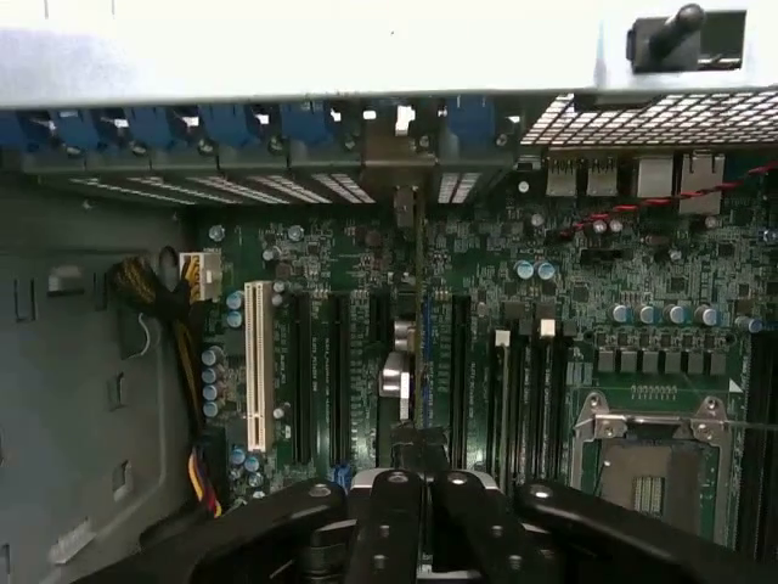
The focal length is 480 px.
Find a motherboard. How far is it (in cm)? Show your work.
Position in the image: (574, 352)
Edge pixels: (209, 319), (755, 363)
Size in the image = √((755 - 209)² + (363 - 319)²) = 548 px
Real size ≈ 27.2 cm
Depth = focal length · real size / size in the image = 480 · 27.2 / 548 = 23.8 cm
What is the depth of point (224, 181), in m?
0.158
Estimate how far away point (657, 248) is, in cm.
22.8
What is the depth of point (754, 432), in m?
0.230
